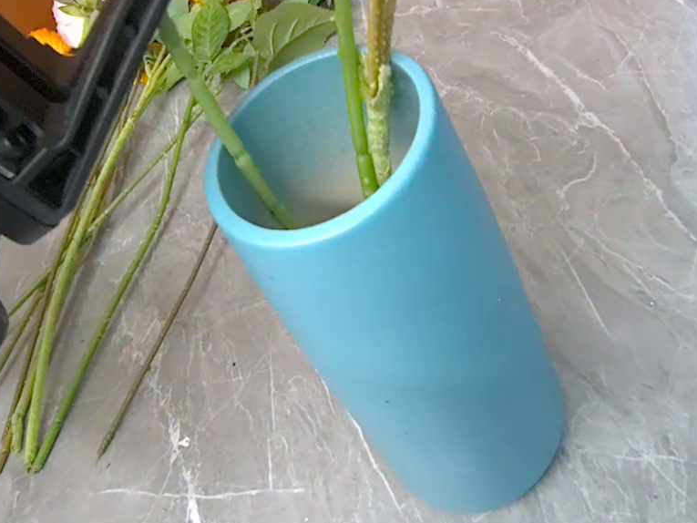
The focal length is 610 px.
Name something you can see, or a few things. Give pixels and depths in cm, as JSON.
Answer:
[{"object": "blue vase", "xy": [411, 320], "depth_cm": 18.2}]

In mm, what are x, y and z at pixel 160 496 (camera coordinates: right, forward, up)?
(-109, 392, -131)

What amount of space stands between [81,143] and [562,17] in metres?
0.444

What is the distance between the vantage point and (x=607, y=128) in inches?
16.29

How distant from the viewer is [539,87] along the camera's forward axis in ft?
1.507

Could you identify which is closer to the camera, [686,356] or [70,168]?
[70,168]

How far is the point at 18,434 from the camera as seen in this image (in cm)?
45.7

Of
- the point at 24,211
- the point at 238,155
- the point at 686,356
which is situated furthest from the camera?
the point at 686,356

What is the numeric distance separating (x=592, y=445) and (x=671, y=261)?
0.380 ft

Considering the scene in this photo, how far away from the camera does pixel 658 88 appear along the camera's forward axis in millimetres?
415

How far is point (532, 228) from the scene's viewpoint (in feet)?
1.287

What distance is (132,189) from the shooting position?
57.0 cm

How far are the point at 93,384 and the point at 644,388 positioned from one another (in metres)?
0.366

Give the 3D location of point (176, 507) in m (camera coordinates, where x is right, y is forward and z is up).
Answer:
(-0.098, 0.384, -0.135)

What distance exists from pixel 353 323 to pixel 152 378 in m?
0.303

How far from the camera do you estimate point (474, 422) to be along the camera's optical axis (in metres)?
0.235

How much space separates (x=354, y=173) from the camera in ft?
0.714
